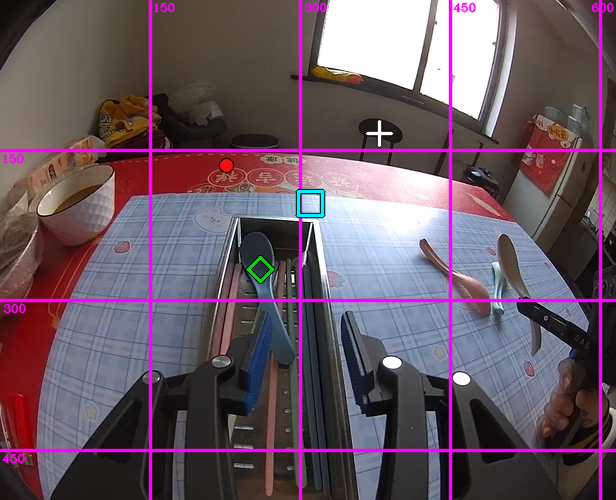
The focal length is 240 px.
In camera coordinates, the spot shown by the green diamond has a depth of 9.3 inches.
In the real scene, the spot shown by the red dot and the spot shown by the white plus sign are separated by 38.4 inches, point to point.
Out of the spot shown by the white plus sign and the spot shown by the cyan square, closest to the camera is the spot shown by the cyan square.
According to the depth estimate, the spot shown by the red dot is 17.9 inches from the camera.
